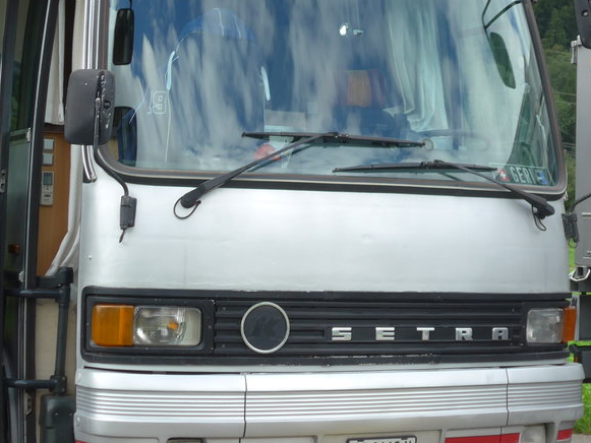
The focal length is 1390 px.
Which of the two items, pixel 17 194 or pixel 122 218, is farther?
pixel 17 194

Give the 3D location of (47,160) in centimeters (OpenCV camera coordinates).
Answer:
(-112, -28, 633)

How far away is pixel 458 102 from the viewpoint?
6.28 meters

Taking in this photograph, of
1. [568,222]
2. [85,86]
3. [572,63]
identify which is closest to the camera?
[85,86]

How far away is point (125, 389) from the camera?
17.8 ft

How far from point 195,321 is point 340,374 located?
64 centimetres

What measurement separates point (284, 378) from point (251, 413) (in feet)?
0.66

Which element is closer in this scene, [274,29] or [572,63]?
[274,29]

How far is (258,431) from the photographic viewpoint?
5.51 metres

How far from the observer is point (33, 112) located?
6399 millimetres

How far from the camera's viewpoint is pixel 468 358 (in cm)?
605

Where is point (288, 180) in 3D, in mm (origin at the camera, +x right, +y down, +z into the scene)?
(-29, -171, 5764)

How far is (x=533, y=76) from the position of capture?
6.63 m

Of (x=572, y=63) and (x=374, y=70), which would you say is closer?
(x=374, y=70)

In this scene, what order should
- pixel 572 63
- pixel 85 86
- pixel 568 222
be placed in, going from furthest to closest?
pixel 572 63, pixel 568 222, pixel 85 86

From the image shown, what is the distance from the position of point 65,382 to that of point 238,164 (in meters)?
1.26

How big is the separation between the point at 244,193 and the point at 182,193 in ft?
0.85

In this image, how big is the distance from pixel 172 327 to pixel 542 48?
2.51 meters

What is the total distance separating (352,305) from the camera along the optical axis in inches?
229

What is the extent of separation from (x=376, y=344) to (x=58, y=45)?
6.53 ft

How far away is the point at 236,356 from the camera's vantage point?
5.58 m

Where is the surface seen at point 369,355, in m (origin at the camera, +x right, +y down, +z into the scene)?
(0.31, 0.56, 5.82)

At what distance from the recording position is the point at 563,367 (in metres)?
6.34
